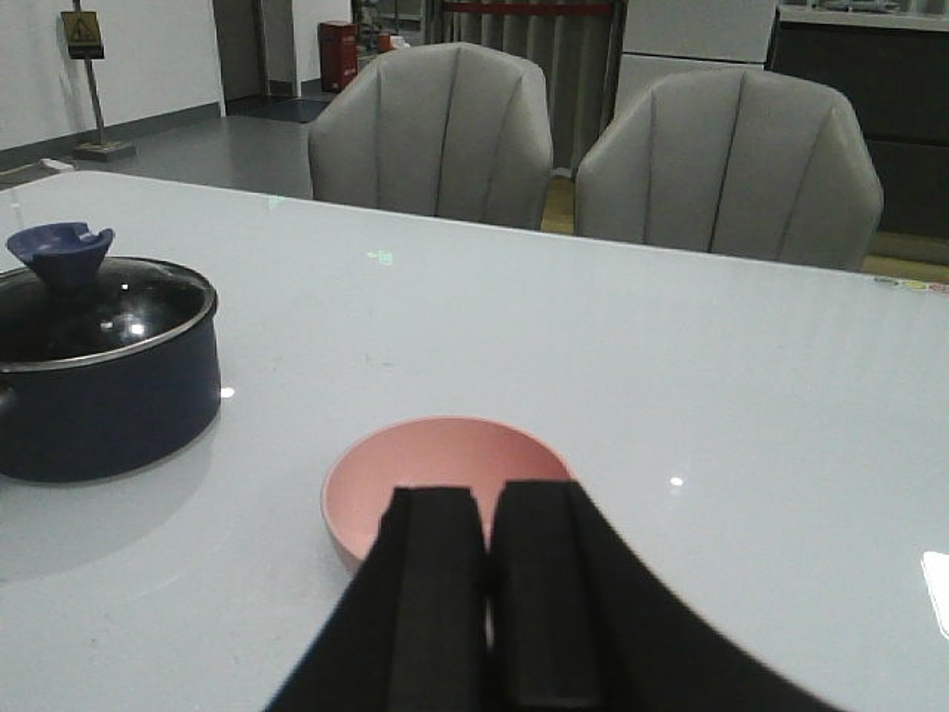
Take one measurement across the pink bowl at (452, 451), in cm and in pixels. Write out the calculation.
Physical span ≈ 13.5 cm
Opposite edges: (323, 510), (552, 452)
Span in the image = √((552 − 323)² + (510 − 452)²) = 236 px
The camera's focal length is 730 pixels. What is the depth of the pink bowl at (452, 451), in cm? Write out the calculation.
Distance = focal length × physical span ÷ span in the image = 730 × 13.5 ÷ 236 = 41.8 cm
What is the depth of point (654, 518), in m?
0.46
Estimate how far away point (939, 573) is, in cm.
42.6
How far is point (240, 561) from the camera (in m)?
0.41
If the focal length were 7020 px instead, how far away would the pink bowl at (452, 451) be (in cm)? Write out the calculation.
Distance = focal length × physical span ÷ span in the image = 7020 × 13.5 ÷ 236 = 401.6 cm
